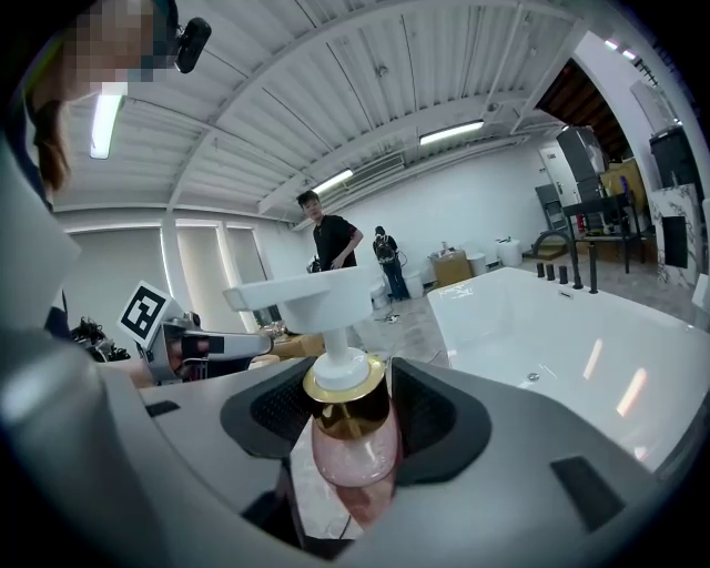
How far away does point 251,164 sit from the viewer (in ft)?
6.49

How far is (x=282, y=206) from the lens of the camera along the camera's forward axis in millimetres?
3505

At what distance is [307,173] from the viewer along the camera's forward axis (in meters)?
2.52

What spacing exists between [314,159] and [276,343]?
2.87 meters

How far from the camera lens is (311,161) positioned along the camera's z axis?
8.079 ft

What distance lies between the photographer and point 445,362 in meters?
1.18

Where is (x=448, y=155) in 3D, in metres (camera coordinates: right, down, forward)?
(1.867, -2.513, 2.677)

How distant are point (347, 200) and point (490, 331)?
11.653 feet

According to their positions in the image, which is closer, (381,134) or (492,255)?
(381,134)

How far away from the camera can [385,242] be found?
10.470 feet

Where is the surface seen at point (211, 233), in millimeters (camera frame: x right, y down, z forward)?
(-2561, -818, 2353)

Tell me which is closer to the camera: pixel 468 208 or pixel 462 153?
pixel 462 153

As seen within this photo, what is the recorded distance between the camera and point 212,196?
7.034ft

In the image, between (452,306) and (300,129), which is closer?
(452,306)

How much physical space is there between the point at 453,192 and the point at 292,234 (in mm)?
4111

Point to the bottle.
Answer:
(353, 438)

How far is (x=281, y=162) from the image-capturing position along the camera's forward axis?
2123 millimetres

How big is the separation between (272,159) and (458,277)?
3.59m
